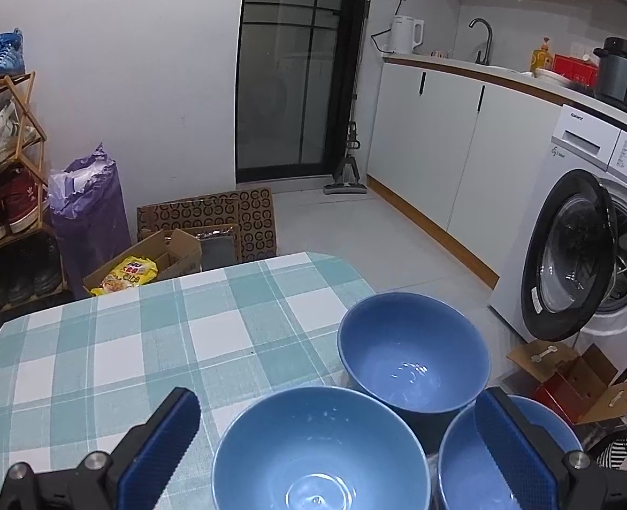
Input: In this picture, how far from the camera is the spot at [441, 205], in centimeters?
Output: 151.2 centimeters
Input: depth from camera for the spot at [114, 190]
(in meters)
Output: 0.811 meters
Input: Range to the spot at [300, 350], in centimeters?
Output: 41.4 centimeters
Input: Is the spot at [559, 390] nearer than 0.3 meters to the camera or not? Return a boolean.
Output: False
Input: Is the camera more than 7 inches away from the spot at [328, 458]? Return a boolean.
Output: True
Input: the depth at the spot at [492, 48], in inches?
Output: 57.7 inches
